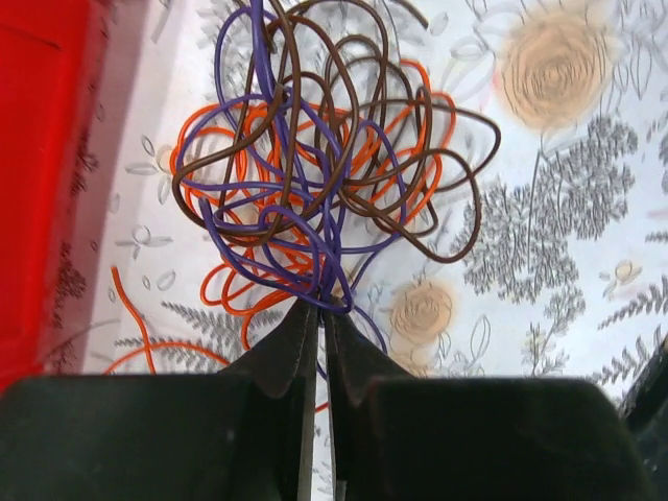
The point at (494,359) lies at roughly 0.186 metres from the camera.
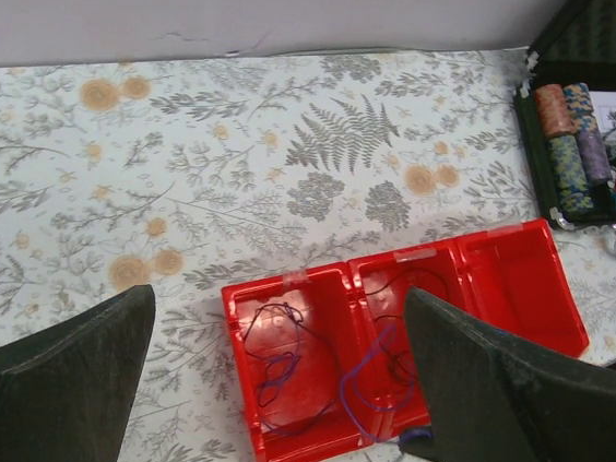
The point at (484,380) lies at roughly 0.093 metres from the camera.
